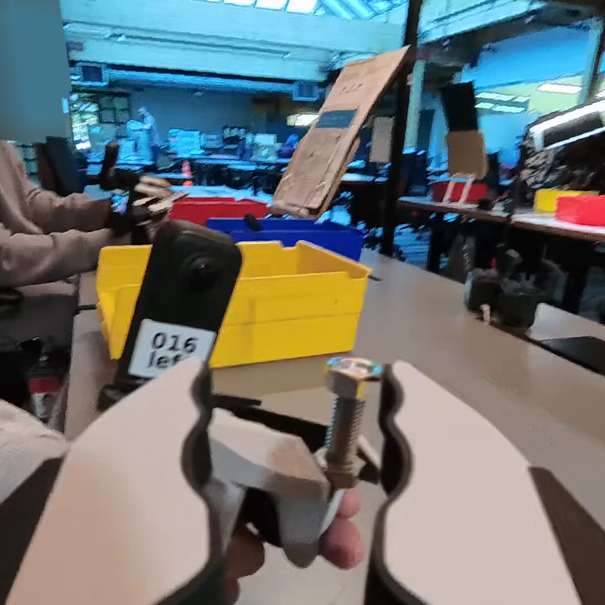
depth reading for pixel (367, 434) ... 17.7 in.
depth at pixel (75, 185) ... 100.4 in.
distance from camera to pixel (560, 317) ... 33.3 in.
spatial distance pixel (367, 434) to pixel (560, 317) ... 21.2 in.
estimated depth of pixel (183, 252) ... 10.5 in.
